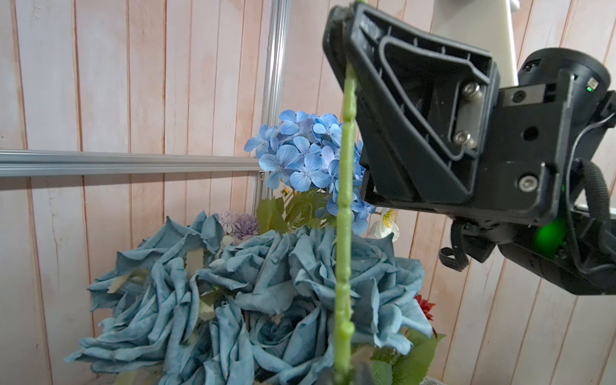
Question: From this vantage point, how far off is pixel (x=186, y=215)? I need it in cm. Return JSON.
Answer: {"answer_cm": 72.4}

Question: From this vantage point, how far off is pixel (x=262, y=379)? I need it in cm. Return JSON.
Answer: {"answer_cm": 16.3}

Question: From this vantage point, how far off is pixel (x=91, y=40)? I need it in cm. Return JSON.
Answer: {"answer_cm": 52.9}

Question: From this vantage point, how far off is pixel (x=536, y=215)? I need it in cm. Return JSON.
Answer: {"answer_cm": 10.8}

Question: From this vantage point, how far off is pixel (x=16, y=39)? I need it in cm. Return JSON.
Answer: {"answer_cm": 46.1}

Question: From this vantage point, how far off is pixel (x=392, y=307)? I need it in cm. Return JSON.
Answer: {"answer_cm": 14.5}

